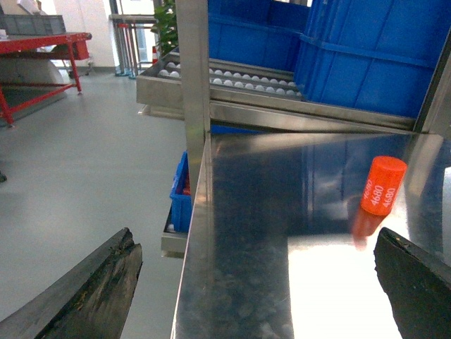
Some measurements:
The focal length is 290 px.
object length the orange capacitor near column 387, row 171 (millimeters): 91
